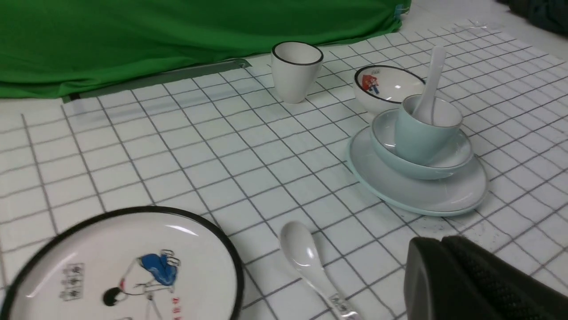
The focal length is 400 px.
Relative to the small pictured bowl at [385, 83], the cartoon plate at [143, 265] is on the left in the image.
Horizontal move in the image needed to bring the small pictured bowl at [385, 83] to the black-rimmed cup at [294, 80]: left.
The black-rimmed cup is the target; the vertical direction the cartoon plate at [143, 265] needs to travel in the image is up.
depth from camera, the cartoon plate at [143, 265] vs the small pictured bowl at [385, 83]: closer
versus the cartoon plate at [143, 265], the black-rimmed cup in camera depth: farther
